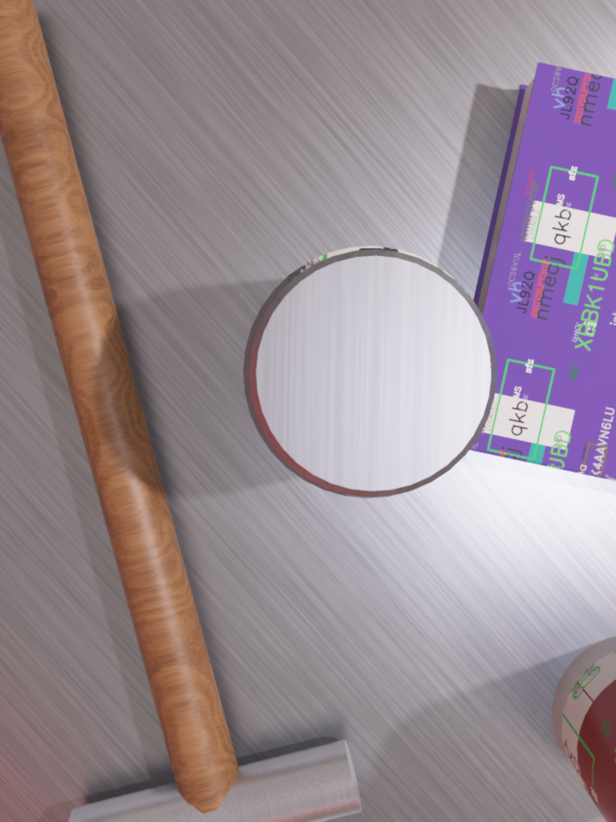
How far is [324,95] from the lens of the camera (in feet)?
1.20

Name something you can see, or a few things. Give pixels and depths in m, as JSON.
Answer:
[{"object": "jar", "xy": [370, 372], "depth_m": 0.264}]

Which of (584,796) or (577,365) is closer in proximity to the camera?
(577,365)

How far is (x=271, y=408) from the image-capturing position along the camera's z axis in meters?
0.26

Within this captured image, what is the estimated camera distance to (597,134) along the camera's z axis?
340 millimetres

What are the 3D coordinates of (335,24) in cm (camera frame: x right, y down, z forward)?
(1.1, -14.9, 36.5)

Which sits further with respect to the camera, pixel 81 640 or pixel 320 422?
pixel 81 640

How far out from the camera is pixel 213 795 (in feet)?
1.17

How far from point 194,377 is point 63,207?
0.08 metres

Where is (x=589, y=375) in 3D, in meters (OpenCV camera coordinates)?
(0.102, -0.013, 0.344)

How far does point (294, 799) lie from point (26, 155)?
0.26 meters

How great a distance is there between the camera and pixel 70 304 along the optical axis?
34.6 centimetres

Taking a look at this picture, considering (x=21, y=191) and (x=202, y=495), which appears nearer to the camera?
(x=21, y=191)

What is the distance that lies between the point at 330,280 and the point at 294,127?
129 mm

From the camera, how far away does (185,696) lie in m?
0.35

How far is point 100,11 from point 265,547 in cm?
21.8

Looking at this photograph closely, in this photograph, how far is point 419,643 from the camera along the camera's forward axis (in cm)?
37.9

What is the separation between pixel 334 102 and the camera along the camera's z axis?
0.37 meters
